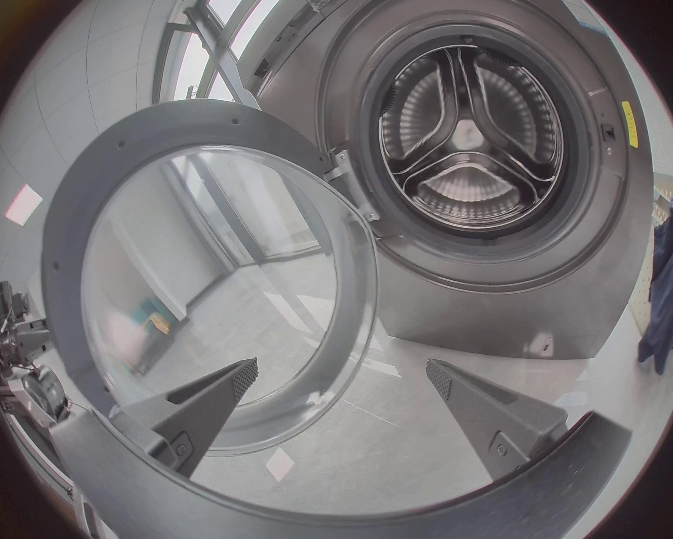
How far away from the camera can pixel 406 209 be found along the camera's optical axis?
0.30m

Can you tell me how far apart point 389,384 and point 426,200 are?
53.8 centimetres

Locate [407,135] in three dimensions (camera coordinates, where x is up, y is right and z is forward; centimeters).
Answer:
(37.4, 19.7, 41.9)

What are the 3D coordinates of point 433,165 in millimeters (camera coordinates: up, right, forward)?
(286, 265, 425)

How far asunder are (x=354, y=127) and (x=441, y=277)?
0.29 meters

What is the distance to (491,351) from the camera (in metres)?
0.33

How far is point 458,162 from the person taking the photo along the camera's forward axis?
38.0cm

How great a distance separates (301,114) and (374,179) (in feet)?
0.55

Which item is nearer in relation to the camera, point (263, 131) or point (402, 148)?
point (263, 131)

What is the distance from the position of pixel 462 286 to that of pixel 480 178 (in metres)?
0.32

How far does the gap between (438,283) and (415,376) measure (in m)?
0.28

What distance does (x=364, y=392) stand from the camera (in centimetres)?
45.1

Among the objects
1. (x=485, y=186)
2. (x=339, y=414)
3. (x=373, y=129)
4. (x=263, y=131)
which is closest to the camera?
(x=263, y=131)

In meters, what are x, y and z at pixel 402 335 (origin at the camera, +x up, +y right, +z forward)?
(-0.196, 0.194, 0.507)

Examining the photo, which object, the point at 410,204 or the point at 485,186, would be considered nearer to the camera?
the point at 410,204

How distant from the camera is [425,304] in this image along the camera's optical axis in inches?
14.48

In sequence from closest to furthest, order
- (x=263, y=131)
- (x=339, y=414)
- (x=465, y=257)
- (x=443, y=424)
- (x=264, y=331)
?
(x=263, y=131), (x=465, y=257), (x=443, y=424), (x=339, y=414), (x=264, y=331)

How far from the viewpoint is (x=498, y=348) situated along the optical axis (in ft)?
1.03

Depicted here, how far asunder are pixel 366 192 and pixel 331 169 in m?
0.07

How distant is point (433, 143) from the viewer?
385mm

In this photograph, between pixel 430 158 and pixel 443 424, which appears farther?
pixel 430 158

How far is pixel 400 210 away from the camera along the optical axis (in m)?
0.29

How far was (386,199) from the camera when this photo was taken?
0.28m
